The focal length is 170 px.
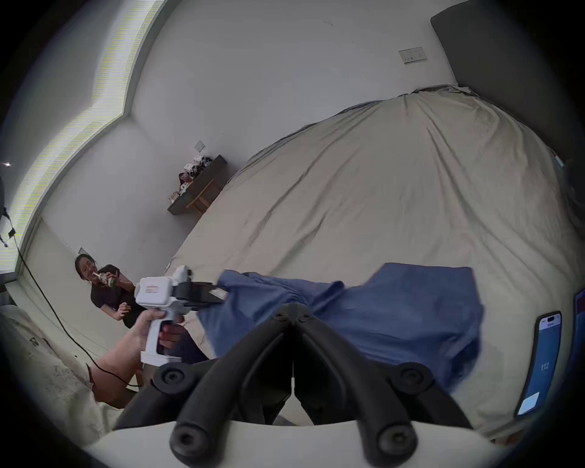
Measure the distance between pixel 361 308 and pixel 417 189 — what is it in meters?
0.277

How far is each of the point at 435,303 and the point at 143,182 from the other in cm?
280.2

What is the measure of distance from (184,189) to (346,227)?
1.716 meters

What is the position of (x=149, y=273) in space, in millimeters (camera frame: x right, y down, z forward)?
(-1914, 525, 1763)

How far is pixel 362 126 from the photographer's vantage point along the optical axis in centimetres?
67.0

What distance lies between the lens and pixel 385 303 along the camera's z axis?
8.68 inches

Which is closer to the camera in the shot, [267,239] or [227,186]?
[267,239]

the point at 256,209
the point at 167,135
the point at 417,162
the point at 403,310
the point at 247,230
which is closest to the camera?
the point at 403,310

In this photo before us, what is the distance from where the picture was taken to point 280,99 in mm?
1078

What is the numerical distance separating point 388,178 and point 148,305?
0.627 m

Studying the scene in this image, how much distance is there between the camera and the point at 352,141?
613 mm

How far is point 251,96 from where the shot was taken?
1.096 metres

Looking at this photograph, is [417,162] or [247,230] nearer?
[417,162]

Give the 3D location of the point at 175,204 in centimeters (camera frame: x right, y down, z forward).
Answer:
(-139.7, -35.4, 175.1)

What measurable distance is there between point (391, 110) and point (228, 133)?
1468 mm

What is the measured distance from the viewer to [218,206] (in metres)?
1.112

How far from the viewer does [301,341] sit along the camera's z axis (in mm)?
76

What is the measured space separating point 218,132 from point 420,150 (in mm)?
1770

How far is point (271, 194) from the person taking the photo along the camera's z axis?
0.700 meters

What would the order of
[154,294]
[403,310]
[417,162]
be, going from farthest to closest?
[417,162]
[154,294]
[403,310]

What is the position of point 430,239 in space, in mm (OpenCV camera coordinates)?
(233, 9, 231)

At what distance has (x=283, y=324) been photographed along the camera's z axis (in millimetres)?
83

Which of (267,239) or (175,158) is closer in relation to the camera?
(267,239)
